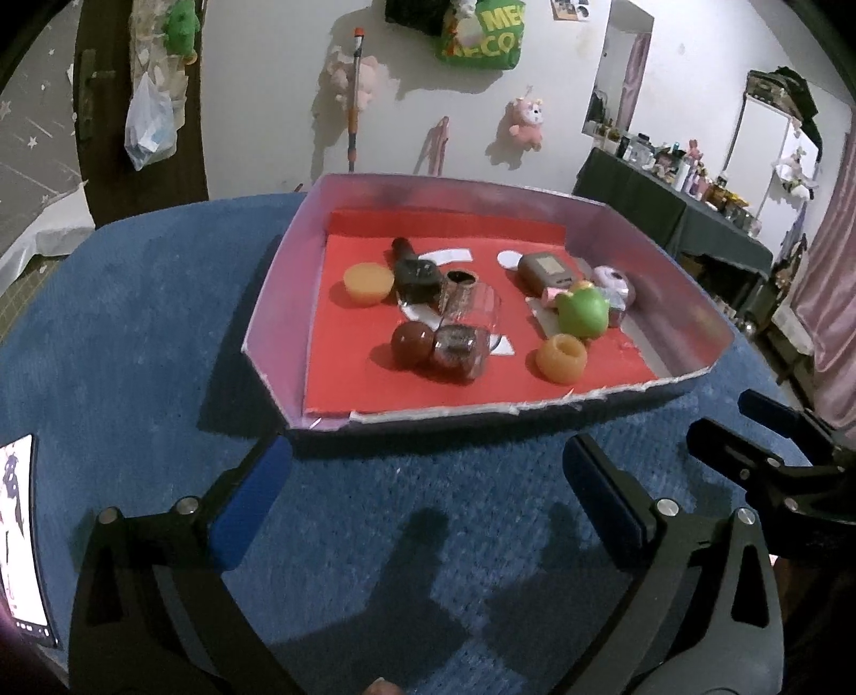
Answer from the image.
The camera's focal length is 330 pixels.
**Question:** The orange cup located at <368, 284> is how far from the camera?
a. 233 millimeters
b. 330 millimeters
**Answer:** a. 233 millimeters

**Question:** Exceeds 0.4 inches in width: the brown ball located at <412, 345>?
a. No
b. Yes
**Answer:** b. Yes

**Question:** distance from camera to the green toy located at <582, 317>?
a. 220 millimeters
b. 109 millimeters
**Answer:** a. 220 millimeters

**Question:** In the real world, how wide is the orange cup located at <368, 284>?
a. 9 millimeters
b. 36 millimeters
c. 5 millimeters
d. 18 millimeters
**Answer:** b. 36 millimeters

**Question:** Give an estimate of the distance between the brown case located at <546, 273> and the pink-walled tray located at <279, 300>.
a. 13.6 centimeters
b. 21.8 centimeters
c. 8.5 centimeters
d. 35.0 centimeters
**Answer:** b. 21.8 centimeters

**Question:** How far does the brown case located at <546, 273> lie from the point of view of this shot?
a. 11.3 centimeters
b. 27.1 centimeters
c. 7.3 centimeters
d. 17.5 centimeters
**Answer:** b. 27.1 centimeters

